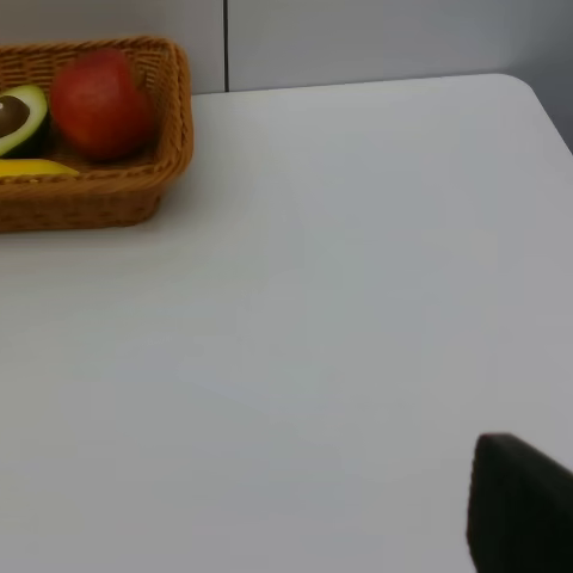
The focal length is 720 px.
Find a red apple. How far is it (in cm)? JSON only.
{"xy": [103, 114], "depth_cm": 53.4}
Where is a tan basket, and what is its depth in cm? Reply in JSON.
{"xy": [114, 193], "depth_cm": 48.6}
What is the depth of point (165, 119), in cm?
56.9
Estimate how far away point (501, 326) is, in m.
0.462
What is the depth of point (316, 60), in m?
0.646
